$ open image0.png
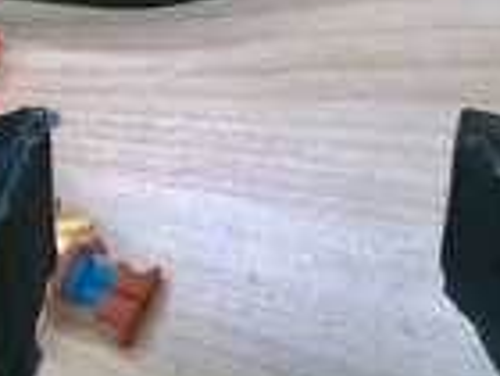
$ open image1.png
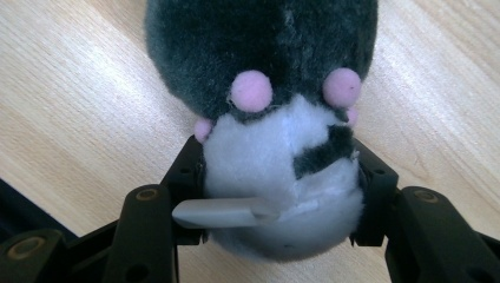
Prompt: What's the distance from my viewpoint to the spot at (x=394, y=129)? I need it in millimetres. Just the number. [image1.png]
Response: 115

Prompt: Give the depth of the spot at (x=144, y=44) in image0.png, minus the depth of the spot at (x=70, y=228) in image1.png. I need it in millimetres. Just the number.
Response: 62

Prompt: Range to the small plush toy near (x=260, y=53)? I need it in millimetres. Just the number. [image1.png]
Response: 58

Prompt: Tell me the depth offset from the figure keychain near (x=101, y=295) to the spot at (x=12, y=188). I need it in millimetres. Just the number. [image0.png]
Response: -61

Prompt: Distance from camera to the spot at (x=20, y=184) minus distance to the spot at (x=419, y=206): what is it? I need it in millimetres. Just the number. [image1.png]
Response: 59

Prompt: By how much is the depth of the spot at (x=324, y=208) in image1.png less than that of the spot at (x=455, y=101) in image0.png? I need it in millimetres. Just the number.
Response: 101

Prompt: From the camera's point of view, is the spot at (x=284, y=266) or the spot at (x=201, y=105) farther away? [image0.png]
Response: spot at (x=201, y=105)

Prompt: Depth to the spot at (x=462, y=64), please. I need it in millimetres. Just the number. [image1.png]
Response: 110

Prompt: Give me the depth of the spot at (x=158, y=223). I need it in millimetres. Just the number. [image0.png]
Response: 159

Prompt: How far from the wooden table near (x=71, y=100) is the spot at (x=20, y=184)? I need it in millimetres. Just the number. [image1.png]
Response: 49

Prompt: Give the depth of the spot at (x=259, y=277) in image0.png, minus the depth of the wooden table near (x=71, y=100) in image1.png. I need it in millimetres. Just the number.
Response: 33

